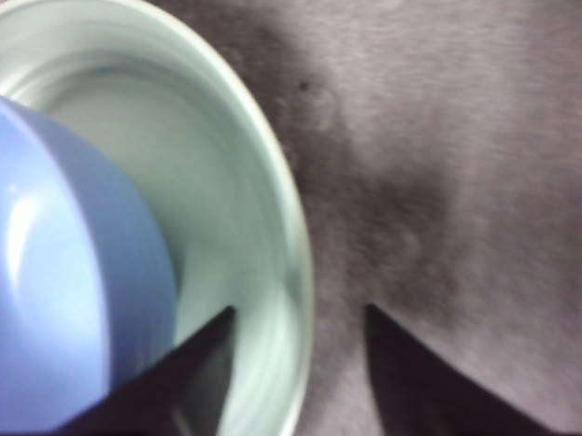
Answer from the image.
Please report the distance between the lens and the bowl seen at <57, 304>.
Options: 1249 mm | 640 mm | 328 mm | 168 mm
168 mm

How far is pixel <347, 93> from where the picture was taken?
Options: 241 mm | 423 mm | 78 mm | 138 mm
138 mm

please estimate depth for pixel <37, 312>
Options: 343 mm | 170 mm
170 mm

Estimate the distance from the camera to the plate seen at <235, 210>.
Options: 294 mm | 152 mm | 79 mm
152 mm

